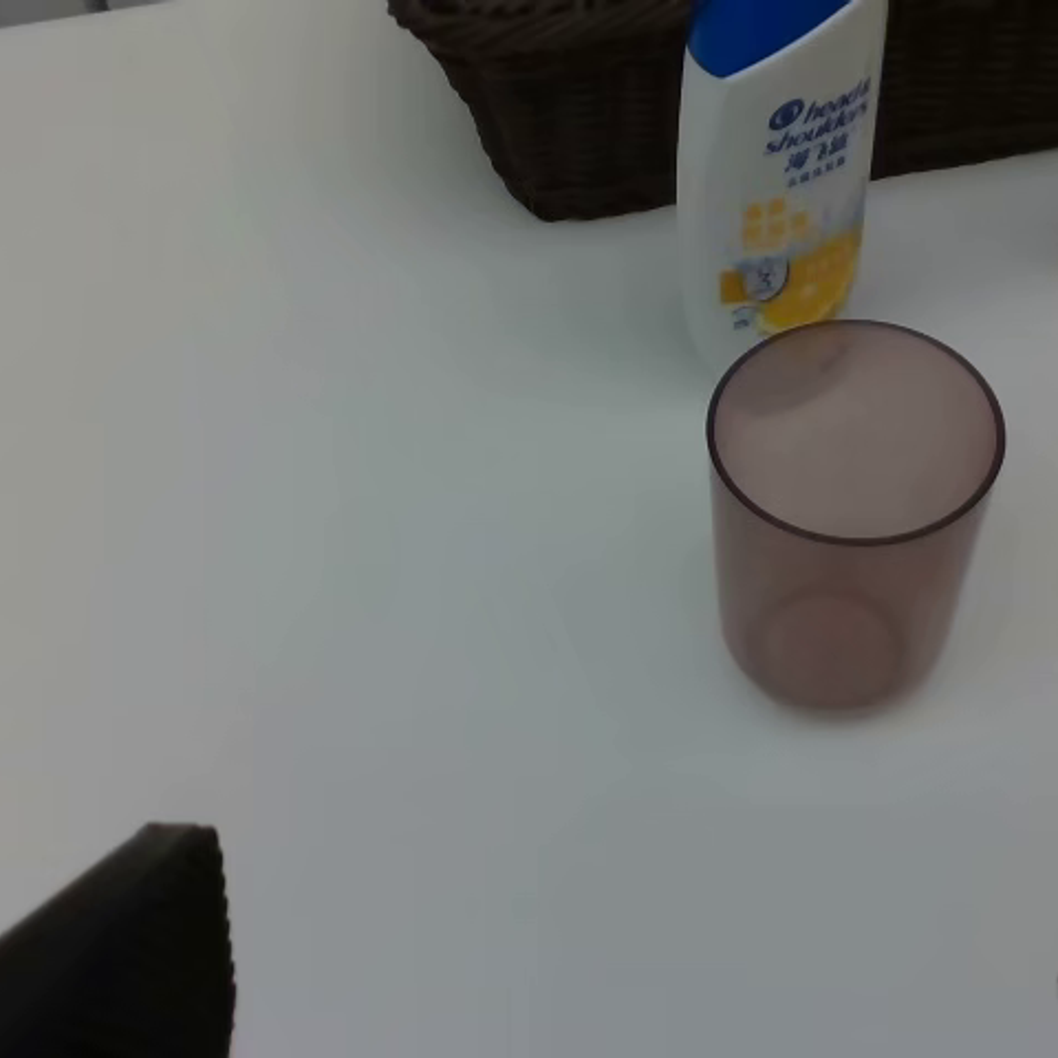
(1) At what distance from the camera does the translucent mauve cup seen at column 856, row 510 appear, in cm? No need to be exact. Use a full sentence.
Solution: In camera coordinates, the translucent mauve cup seen at column 856, row 510 has a depth of 37 cm.
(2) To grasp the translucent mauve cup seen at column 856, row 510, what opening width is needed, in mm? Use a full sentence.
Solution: A gripper closing on the translucent mauve cup seen at column 856, row 510 needs an opening of about 67 mm.
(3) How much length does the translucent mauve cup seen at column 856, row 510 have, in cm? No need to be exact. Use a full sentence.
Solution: The longest measurement of the translucent mauve cup seen at column 856, row 510 is around 11 cm.
